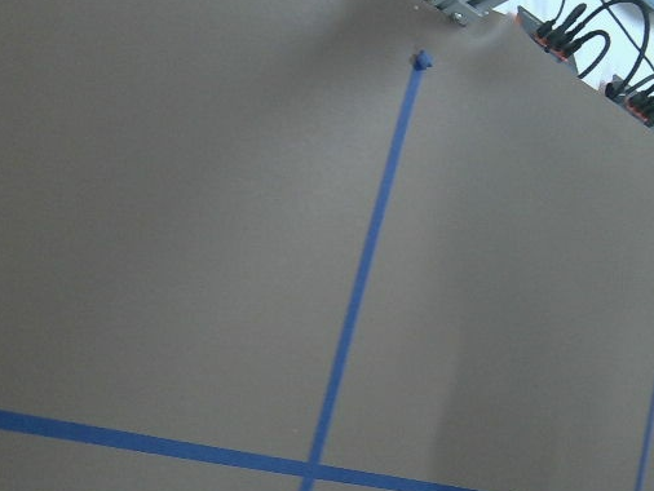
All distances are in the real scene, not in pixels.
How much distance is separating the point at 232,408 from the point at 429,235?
206 millimetres

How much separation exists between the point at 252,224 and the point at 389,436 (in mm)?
194

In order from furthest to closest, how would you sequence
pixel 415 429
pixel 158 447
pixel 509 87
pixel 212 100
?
pixel 509 87
pixel 415 429
pixel 212 100
pixel 158 447

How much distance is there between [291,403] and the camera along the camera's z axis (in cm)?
41.5

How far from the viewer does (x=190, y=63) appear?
392 millimetres

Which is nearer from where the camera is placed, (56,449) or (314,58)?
(56,449)

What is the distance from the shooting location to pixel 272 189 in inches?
16.38

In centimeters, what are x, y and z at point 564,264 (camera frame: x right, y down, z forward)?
(22.5, 1.8, 56.4)

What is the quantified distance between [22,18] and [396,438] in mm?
373

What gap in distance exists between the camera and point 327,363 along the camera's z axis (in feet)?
1.414

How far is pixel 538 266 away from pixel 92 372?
0.386m

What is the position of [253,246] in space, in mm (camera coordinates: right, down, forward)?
(-49, 1, 407)

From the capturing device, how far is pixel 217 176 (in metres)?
0.397

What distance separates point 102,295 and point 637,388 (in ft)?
1.760

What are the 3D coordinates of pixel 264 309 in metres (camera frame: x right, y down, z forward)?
(-0.042, 0.044, 0.408)

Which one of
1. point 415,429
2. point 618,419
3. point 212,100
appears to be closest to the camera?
point 212,100

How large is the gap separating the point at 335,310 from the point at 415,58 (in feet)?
0.696

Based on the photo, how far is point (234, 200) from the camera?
0.402 metres

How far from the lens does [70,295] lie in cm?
34.9

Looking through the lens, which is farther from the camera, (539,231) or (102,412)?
(539,231)

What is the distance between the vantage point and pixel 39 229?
0.343 meters

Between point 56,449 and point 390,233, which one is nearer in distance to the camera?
point 56,449

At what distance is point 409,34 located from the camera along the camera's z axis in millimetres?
481
